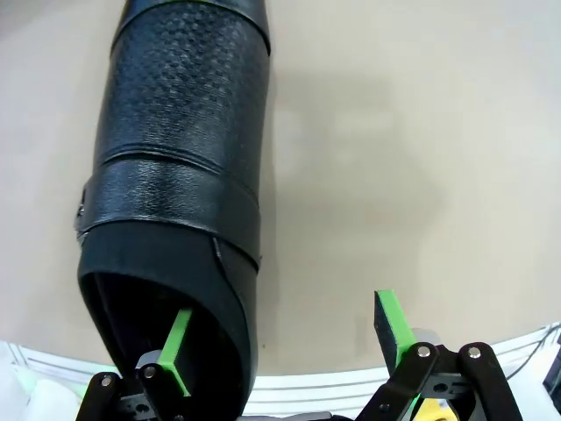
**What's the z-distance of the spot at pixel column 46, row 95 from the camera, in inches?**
around 6.1 inches

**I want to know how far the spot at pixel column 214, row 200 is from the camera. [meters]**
around 0.108 meters

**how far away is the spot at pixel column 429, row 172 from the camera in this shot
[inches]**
around 7.0 inches

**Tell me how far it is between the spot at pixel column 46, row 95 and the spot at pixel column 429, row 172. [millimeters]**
around 251 millimeters

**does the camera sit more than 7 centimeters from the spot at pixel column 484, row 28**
yes

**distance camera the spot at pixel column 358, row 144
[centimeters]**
around 17.3 centimeters

